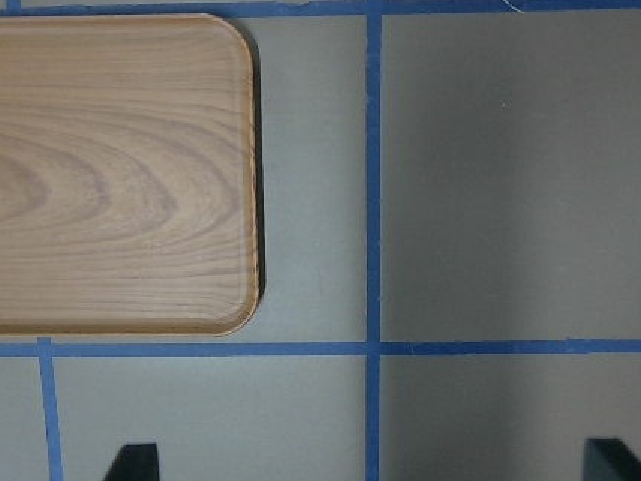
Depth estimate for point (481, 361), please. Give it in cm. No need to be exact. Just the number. 51
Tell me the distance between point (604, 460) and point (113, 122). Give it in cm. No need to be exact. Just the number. 41
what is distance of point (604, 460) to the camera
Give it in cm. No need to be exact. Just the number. 13
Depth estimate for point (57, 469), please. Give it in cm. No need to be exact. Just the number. 54
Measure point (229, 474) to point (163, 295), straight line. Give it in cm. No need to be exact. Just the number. 15
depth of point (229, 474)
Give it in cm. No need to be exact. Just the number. 54
